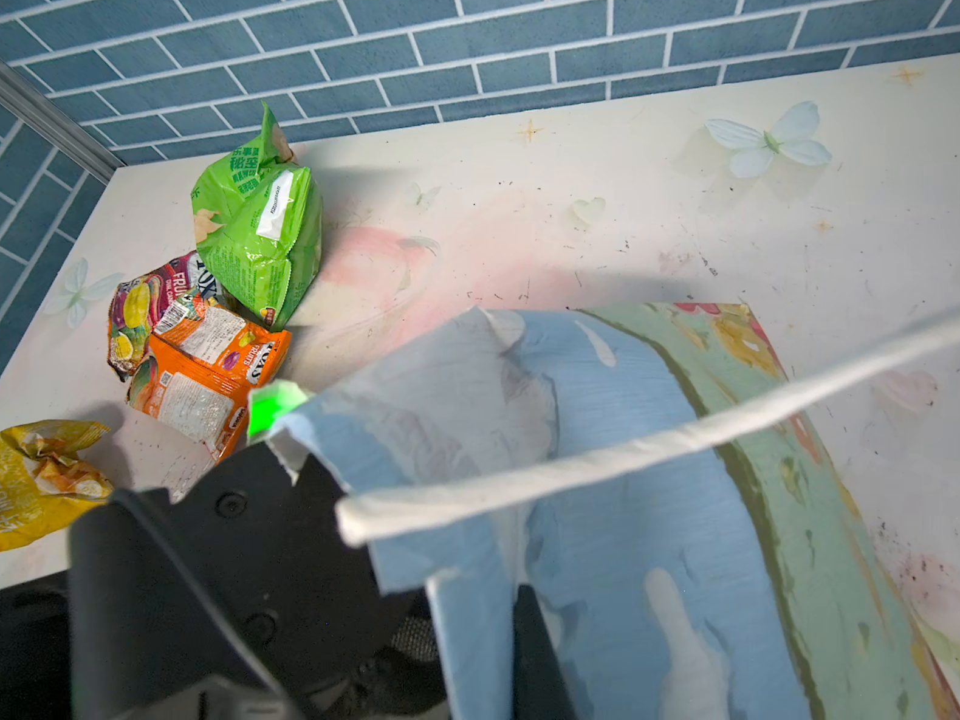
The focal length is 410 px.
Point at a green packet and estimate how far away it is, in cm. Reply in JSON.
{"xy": [254, 194], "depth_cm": 39.5}
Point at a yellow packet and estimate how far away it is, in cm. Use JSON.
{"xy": [16, 485], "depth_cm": 36.0}
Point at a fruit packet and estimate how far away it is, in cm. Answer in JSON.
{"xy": [214, 356], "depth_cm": 39.1}
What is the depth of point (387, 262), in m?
0.456
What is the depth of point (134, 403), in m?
0.403
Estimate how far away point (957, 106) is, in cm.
38.9
